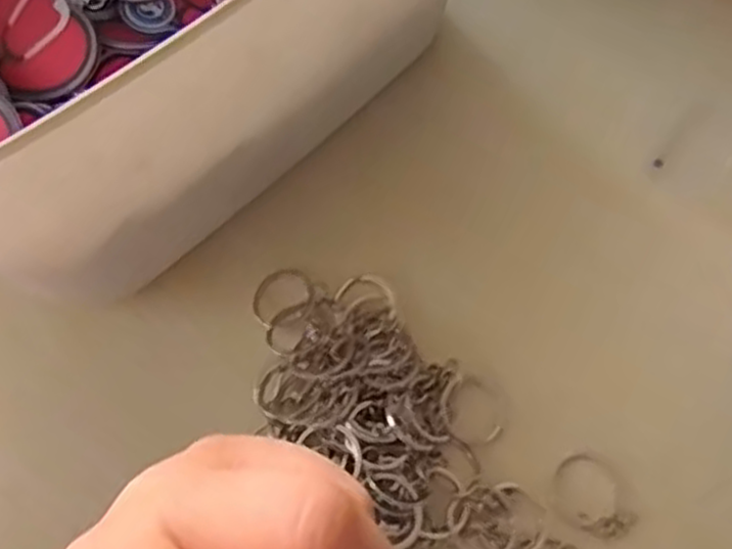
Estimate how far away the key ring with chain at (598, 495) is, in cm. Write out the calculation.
Endpoints: (595, 455), (595, 537)
Real size ≈ 2.9 cm
Size in the image = 537 - 455 = 82 px
Focal length ≈ 770 px
Distance from the camera = focal length × real size / size in the image = 770 × 2.9 / 82 = 27.2 cm
